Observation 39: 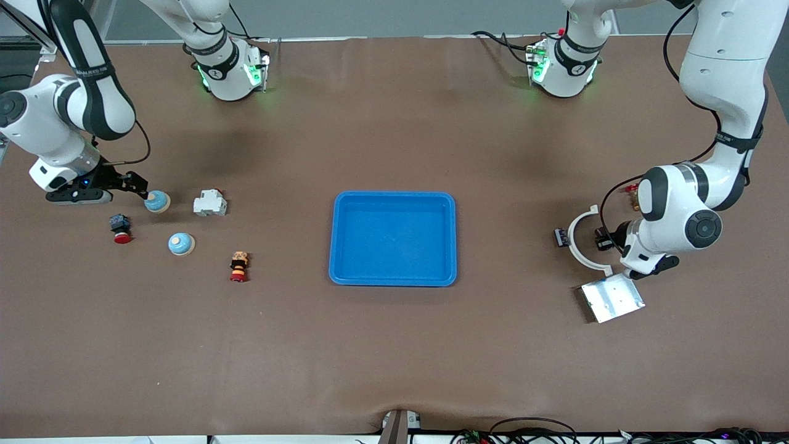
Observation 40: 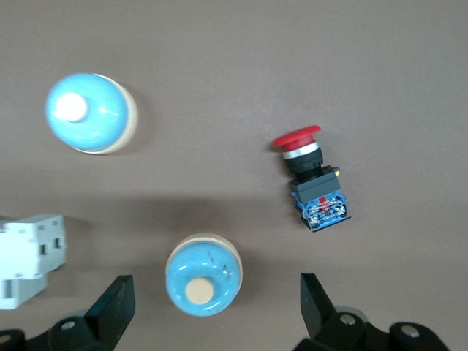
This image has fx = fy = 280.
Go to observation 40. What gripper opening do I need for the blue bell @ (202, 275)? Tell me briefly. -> 60 mm or so.
